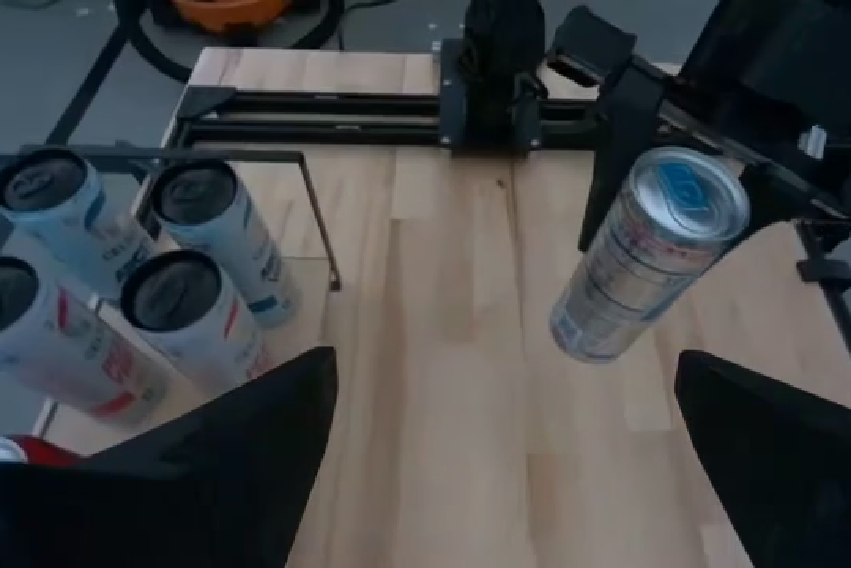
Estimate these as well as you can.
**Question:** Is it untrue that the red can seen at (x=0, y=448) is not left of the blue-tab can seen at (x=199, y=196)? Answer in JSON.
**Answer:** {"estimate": "yes"}

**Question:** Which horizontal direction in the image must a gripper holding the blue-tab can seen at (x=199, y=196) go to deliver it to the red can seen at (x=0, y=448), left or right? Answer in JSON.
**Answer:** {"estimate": "left"}

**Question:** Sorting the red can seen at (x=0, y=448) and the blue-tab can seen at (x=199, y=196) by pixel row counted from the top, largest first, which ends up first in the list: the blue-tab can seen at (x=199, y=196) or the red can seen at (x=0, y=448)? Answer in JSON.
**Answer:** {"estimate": "the red can"}

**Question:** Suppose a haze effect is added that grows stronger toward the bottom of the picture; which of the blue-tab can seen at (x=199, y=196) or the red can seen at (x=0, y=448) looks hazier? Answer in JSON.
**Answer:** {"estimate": "the red can"}

